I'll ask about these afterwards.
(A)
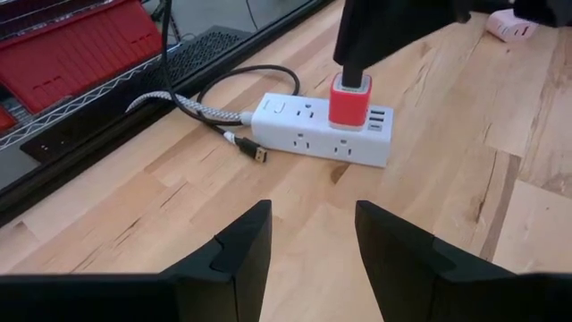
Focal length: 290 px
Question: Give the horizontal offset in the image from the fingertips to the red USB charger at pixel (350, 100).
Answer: right: 39 mm

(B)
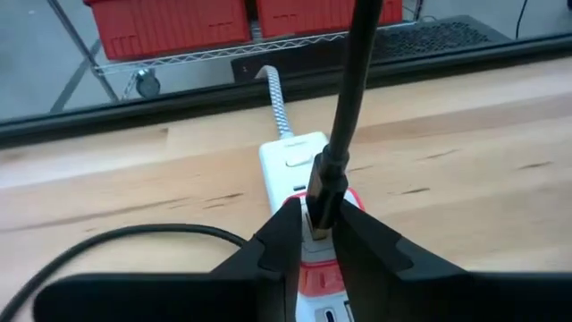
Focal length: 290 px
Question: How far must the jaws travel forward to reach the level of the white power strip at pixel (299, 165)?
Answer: roughly 54 mm

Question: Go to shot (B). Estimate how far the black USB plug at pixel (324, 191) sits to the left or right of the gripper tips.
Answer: right: 1 mm

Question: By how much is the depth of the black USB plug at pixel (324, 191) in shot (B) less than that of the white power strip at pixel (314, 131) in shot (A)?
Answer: 173 mm

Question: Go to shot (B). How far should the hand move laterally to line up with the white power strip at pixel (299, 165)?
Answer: left: 4 mm

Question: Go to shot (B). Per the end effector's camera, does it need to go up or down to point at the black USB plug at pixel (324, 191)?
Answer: up

